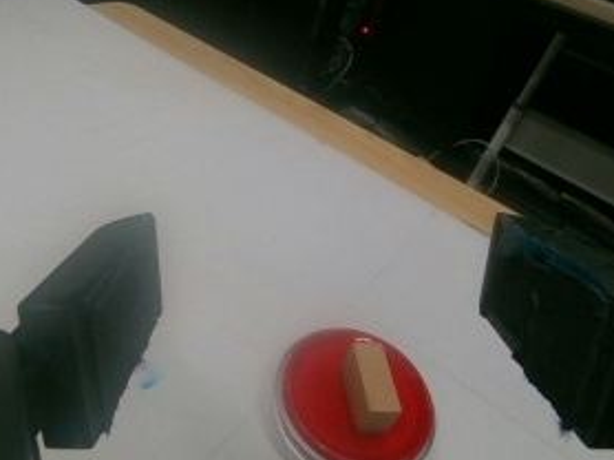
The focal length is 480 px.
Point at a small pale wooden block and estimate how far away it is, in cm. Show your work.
Position in the image: (367, 381)
Edge pixels: (360, 344), (382, 432)
Span in pixels = sqrt((382 - 360)**2 + (432 - 344)**2) = 91 px
True span ~ 3.9 cm
Distance = focal length * true span / span in pixels = 480 * 3.9 / 91 = 20.6 cm
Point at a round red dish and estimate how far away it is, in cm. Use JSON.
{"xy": [367, 458], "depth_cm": 20.9}
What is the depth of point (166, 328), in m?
0.255
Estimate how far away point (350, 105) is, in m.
1.859
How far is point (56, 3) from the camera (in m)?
0.544
